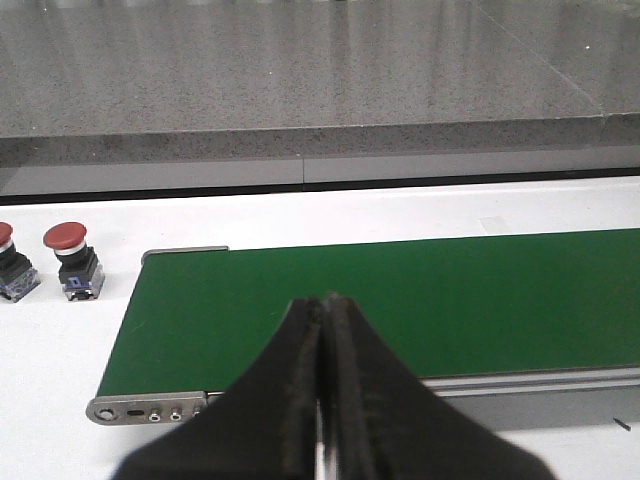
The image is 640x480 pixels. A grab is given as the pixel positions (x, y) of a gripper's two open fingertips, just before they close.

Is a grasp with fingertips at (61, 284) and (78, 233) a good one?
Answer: Yes

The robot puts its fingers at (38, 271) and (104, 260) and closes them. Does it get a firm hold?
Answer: Yes

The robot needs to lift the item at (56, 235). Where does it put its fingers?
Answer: [[41, 268], [105, 245]]

